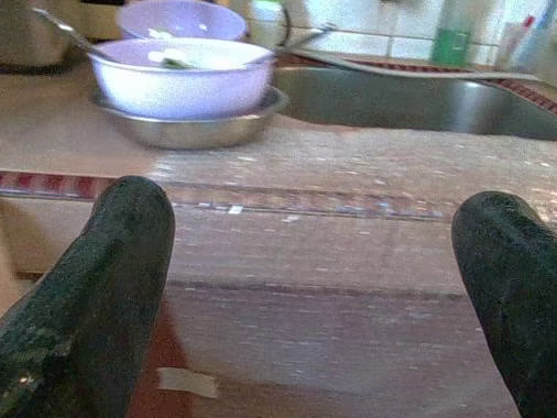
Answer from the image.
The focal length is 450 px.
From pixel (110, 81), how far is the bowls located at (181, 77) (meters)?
0.057

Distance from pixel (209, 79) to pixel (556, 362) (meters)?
0.294

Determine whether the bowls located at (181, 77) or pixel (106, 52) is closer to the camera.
bowls located at (181, 77)

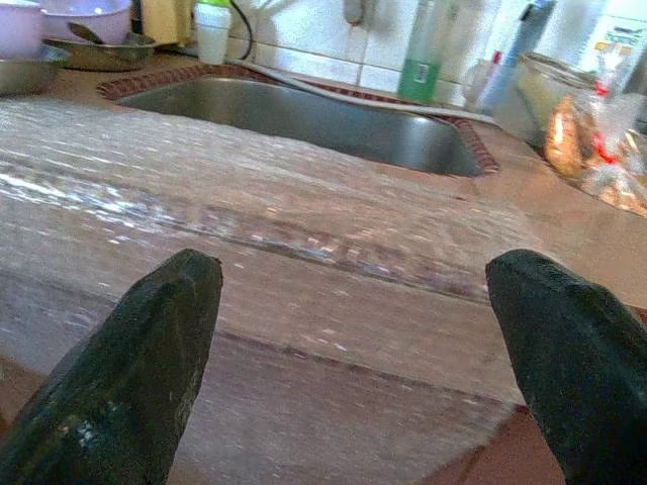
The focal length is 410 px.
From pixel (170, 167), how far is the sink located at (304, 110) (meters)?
0.435

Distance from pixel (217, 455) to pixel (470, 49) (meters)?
0.688

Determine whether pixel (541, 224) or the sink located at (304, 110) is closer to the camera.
pixel (541, 224)

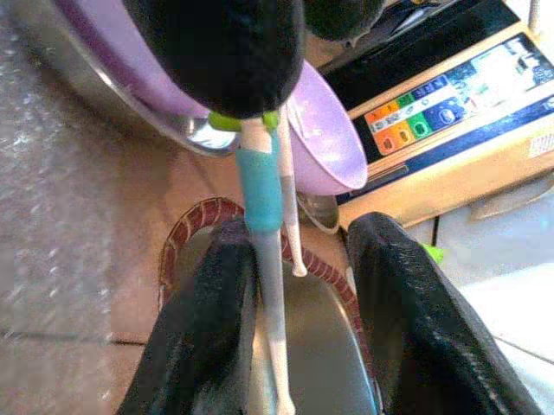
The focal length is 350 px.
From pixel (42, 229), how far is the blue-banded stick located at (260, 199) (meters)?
0.092

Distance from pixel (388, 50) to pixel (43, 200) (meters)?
0.455

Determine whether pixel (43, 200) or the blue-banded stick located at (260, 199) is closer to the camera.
blue-banded stick located at (260, 199)

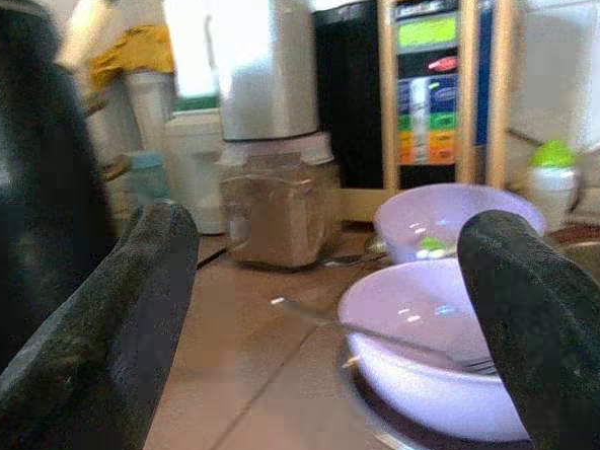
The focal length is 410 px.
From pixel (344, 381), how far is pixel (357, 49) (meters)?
0.395

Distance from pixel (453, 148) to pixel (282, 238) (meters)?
0.225

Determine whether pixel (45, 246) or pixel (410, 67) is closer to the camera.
pixel (45, 246)

